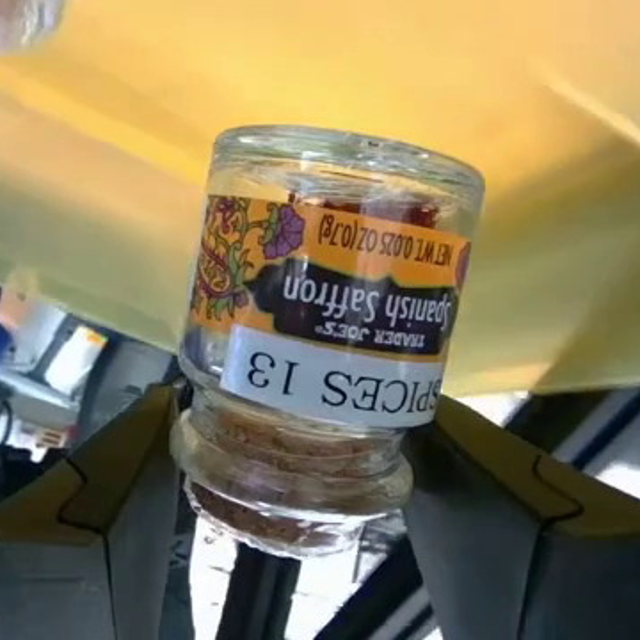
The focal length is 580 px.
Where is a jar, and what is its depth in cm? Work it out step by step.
Location: (344, 210)
Edges: (268, 552), (356, 134)
Span in the image = sqrt((356 - 268)^2 + (552 - 134)^2) = 427 px
Actual span: about 5.7 cm
Distance = focal length * actual span / span in the image = 580 * 5.7 / 427 = 7.7 cm
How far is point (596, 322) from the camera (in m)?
0.15
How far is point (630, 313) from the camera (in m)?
0.14
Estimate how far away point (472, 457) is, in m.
0.08
